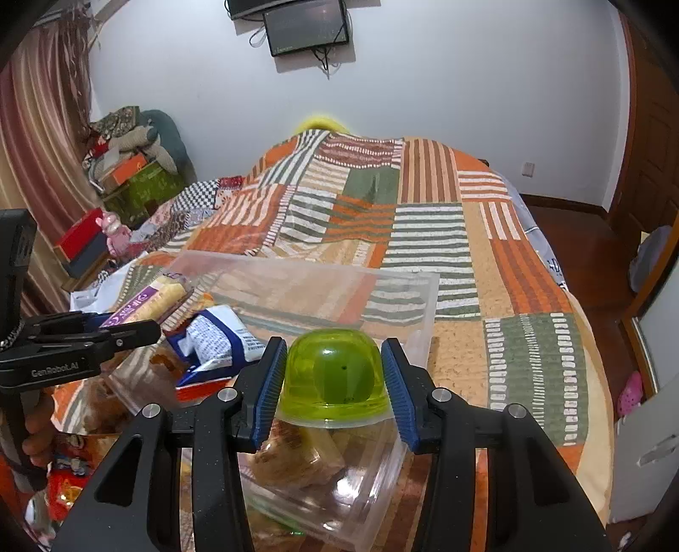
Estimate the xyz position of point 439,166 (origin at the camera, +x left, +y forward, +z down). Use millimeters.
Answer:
(-227, 488, -247)

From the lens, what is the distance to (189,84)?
106.2cm

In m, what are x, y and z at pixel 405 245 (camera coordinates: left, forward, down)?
(-0.108, 0.378, -0.054)

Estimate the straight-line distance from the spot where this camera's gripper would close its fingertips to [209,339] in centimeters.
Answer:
10.2

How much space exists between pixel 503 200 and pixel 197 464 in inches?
20.56

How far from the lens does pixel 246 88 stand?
1.108m

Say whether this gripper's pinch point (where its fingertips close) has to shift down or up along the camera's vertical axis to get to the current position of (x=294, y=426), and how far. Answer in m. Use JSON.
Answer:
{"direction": "down", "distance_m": 0.037}

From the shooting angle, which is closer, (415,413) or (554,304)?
(415,413)

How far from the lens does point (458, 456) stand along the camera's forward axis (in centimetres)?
4.9

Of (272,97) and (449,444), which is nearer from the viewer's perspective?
(449,444)

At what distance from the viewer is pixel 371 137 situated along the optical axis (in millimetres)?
1270

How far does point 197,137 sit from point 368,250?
1.573 metres

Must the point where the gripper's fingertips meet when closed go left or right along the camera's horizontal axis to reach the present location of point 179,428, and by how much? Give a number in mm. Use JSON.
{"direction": "left", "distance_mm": 48}

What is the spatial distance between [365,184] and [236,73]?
124.7 cm

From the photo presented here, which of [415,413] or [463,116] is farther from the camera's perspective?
[463,116]

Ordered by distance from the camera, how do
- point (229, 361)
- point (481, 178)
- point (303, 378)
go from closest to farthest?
point (303, 378) → point (229, 361) → point (481, 178)

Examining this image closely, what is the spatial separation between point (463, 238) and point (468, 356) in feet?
0.737

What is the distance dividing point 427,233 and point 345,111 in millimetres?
1152

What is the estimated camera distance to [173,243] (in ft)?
1.679

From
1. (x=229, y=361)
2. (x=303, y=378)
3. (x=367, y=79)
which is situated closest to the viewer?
(x=303, y=378)

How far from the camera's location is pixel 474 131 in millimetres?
1123

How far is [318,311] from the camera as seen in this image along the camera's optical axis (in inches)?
10.66

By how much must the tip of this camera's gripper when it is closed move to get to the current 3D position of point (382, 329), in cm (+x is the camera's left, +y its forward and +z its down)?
(-4.6, 10.8, 0.7)

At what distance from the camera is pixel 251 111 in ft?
3.960

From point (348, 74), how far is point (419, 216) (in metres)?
1.113

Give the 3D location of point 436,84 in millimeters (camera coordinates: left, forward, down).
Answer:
(-529, 980, -1006)

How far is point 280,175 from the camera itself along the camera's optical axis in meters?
0.502
